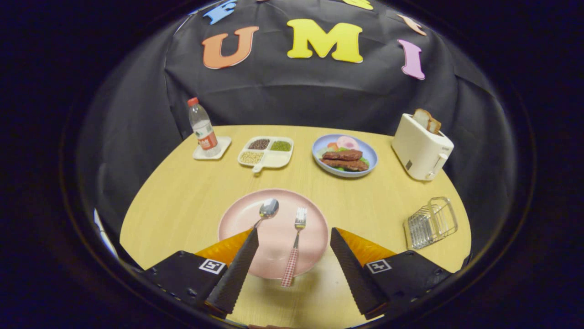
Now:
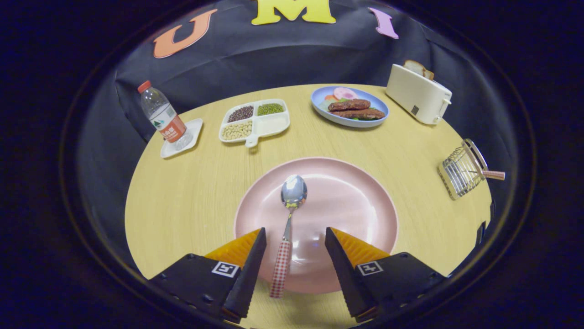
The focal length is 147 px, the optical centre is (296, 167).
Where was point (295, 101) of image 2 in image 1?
[302, 143]
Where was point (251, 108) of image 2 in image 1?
[268, 141]
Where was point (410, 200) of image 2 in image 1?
hidden
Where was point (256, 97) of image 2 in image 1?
[276, 132]
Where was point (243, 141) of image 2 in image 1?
[252, 167]
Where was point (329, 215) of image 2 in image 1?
[282, 229]
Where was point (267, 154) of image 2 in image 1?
[264, 180]
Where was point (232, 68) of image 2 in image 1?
[267, 99]
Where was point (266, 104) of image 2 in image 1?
[279, 141]
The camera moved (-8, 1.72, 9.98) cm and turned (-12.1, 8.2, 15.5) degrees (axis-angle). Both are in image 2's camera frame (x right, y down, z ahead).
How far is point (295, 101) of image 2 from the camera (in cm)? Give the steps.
In image 1: (302, 143)
Lens distortion: too large to triangulate
Depth ~ 38.1 cm
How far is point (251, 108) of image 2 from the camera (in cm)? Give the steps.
In image 1: (268, 141)
Lens distortion: too large to triangulate
Depth ~ 33.8 cm
